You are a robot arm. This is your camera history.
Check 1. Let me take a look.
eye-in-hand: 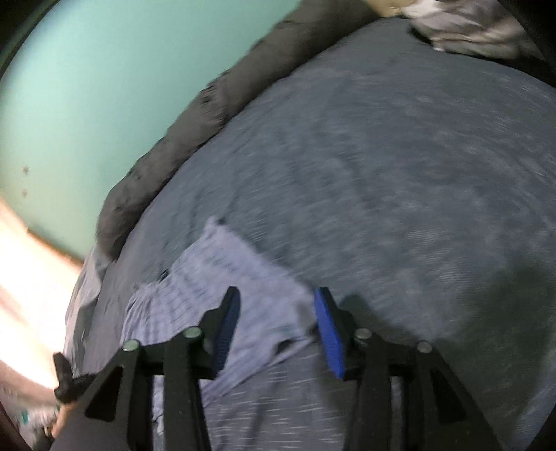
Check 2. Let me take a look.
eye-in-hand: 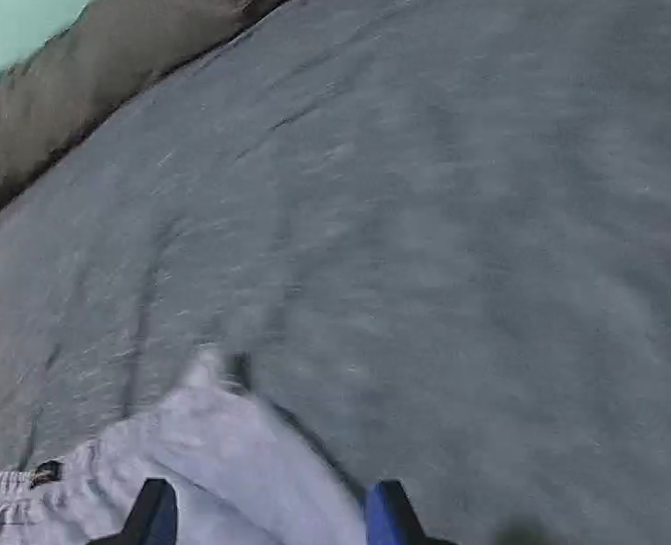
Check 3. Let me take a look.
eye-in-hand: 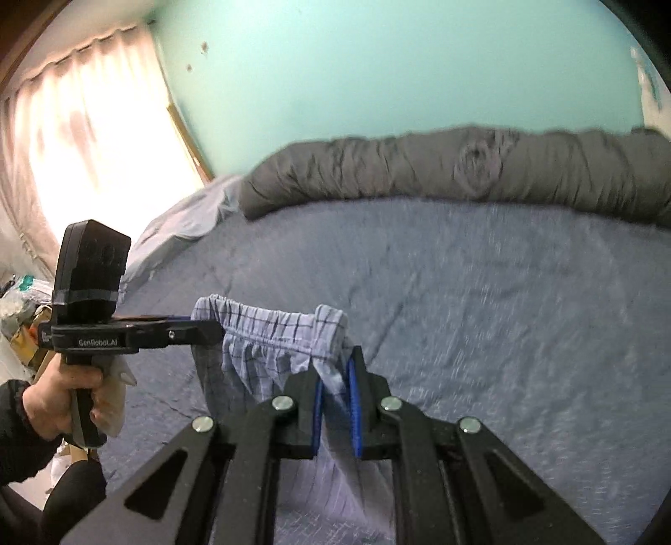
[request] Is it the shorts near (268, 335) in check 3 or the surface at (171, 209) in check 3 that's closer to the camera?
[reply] The shorts near (268, 335) in check 3
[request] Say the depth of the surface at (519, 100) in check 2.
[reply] 11.1 inches
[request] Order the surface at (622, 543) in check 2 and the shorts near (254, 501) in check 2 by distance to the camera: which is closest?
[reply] The surface at (622, 543) in check 2
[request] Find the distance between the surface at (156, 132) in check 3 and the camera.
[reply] 57.0 inches
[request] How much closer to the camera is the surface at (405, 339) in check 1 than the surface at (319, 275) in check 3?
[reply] 19.3 inches
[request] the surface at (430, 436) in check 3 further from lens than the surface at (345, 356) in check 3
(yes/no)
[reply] No
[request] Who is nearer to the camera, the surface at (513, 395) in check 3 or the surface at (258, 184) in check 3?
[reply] The surface at (513, 395) in check 3
